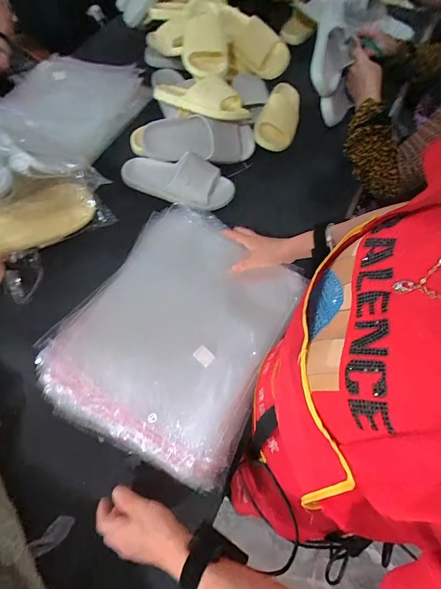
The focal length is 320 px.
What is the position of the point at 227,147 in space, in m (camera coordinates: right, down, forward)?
(0.017, -0.342, 0.754)

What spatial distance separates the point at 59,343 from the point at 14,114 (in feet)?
2.011

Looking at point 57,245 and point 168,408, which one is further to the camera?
point 57,245

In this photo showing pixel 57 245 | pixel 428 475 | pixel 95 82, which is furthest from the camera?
pixel 95 82

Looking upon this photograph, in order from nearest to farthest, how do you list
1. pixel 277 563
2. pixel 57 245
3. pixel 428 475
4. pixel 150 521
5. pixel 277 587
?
pixel 428 475, pixel 277 587, pixel 150 521, pixel 57 245, pixel 277 563

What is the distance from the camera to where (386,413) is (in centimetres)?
19.0

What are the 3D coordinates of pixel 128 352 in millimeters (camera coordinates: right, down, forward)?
(-157, 100, 553)

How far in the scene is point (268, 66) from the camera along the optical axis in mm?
824

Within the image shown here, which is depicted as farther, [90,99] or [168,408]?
[90,99]

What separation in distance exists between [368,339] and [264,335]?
13.65 inches

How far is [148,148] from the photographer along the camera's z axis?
79.9 cm

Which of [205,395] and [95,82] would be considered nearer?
[205,395]

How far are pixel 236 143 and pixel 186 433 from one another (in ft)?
2.090

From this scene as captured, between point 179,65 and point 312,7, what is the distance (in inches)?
18.74

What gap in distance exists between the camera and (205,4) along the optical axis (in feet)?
2.614

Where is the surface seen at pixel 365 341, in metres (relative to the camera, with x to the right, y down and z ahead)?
(0.101, 0.033, 0.226)

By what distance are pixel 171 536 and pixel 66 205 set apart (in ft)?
2.015

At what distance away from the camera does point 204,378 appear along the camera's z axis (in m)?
0.539

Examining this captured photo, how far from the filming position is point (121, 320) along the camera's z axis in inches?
22.30

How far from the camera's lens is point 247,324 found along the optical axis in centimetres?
58.0

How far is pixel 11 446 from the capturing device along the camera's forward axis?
54.7 centimetres

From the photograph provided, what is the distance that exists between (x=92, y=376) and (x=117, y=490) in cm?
17.8

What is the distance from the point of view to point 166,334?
1.872 feet
